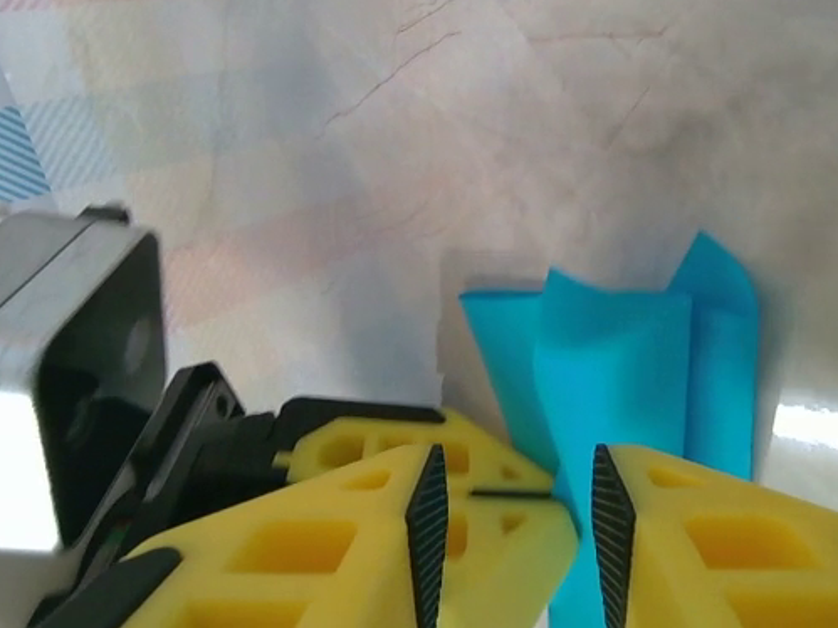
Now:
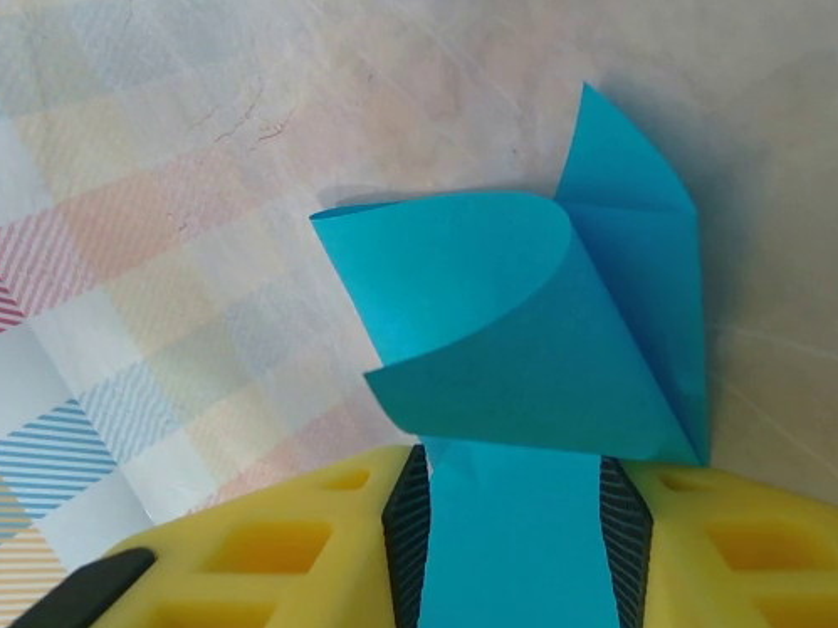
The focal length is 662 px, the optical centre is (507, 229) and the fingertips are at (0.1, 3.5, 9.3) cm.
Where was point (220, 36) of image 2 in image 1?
[400, 160]
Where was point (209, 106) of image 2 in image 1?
[378, 206]
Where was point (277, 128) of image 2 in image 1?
[437, 230]
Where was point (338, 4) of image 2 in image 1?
[505, 157]
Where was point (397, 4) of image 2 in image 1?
[550, 166]
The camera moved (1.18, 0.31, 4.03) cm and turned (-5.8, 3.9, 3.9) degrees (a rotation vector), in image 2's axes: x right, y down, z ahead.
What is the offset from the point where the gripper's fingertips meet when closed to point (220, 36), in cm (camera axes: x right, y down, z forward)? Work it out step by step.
In image 1: (400, 160)
Lens distortion: small
Without the rotation = (400, 160) rotated by (5.8, -3.9, -3.9) degrees = (344, 99)
Shift in x = 344 − 220 = 124 px
Pixels from centre = 344 − 507 = -163 px
Depth = (focal length × move right − pixels from centre × move ahead) / shift = (662 × 1.18 − (-163) × 4.03) / 124 = (781.16 − (-656.89)) / 124 = 1438.05 / 124 = 11.6 cm
Right of the camera = (x − centre x) × depth / focal length = (220 − 507) × 11.6 / 662 = -5.0 cm
Down from the camera = (y − centre y) × depth / focal length = (36 − 229) × 11.6 / 662 = -3.4 cm
From the fingertips = (right, down, depth) − fingertips = (-5.0, -3.4, 11.6) − (0.1, 3.5, 9.3) = (-5.1, -6.9, 2.3) cm
Between the fingers? no
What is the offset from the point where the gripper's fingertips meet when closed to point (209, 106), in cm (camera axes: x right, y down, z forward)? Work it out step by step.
In image 1: (378, 206)
Lens distortion: small
Without the rotation = (378, 206) rotated by (5.8, -3.9, -3.9) degrees = (326, 148)
Shift in x = 326 − 209 = 117 px
Pixels from centre = 326 − 507 = -181 px
Depth = (focal length × move right − pixels from centre × move ahead) / shift = (662 × 1.18 − (-181) × 4.03) / 117 = (781.16 − (-729.43)) / 117 = 1510.59 / 117 = 12.9 cm
Right of the camera = (x − centre x) × depth / focal length = (209 − 507) × 12.9 / 662 = -5.8 cm
Down from the camera = (y − centre y) × depth / focal length = (106 − 229) × 12.9 / 662 = -2.4 cm
From the fingertips = (right, down, depth) − fingertips = (-5.8, -2.4, 12.9) − (0.1, 3.5, 9.3) = (-5.9, -5.9, 3.6) cm
Between the fingers? no
